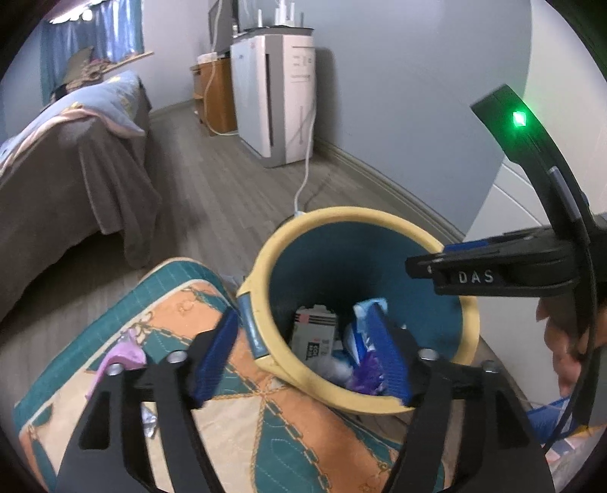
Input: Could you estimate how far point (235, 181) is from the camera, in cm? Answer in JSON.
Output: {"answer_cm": 86.5}
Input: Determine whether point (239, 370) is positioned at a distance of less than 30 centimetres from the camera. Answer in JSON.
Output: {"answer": true}
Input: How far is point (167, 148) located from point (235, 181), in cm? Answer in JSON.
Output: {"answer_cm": 77.2}
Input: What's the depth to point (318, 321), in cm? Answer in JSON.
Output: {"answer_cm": 38.2}
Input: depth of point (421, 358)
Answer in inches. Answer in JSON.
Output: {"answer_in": 2.8}
